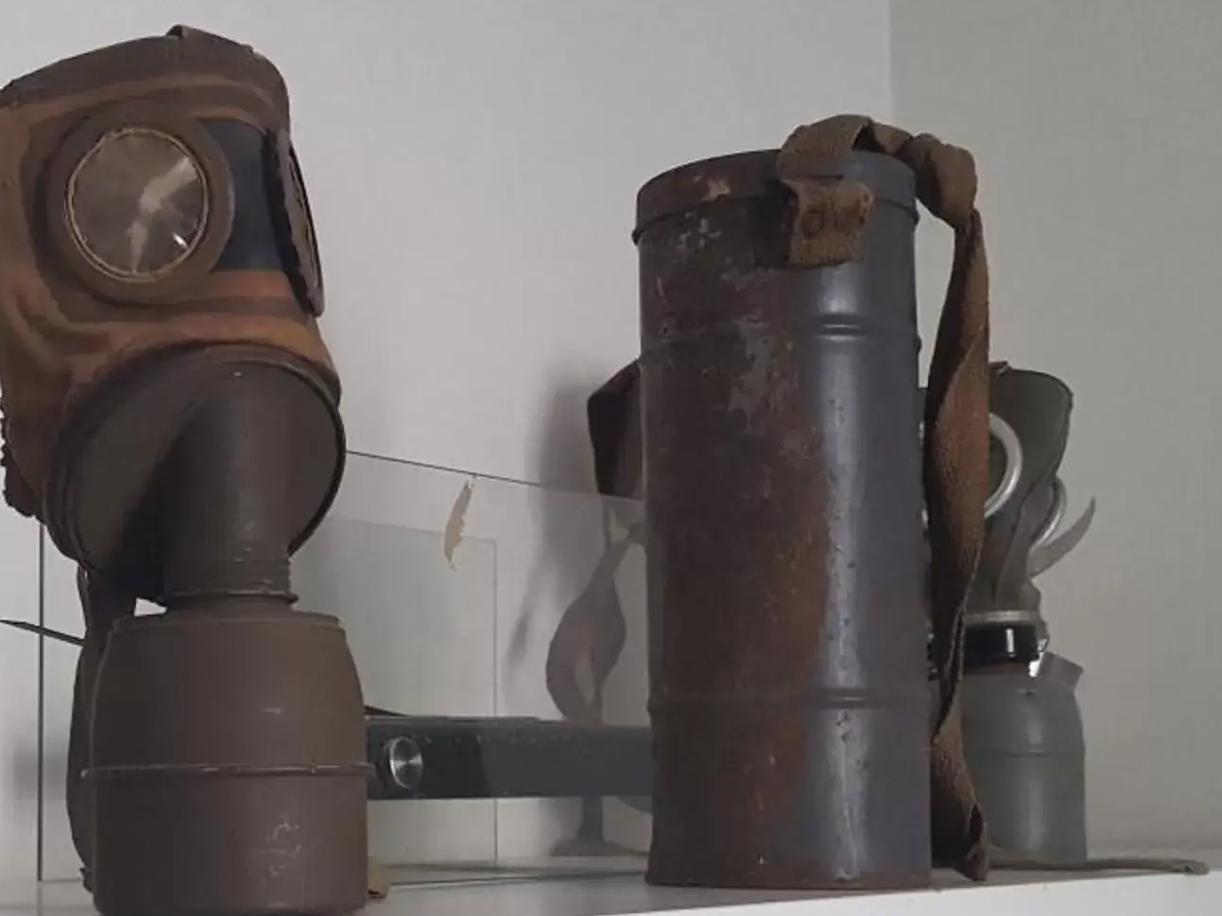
What gripper opening do I need for the vintage gas mask at column 176, row 470, in centimetres?
=> 10.2
How wide does the hand have to open to take the worn fabric strap at column 944, row 413, in centimetres?
=> 2.1
Seen from the camera, which is farther off, the worn fabric strap at column 944, row 413 or the vintage gas mask at column 176, row 470?
=> worn fabric strap
what's the real distance the vintage gas mask at column 176, row 470 to the worn fabric strap at column 944, row 413
[centimetres]
=> 32.7
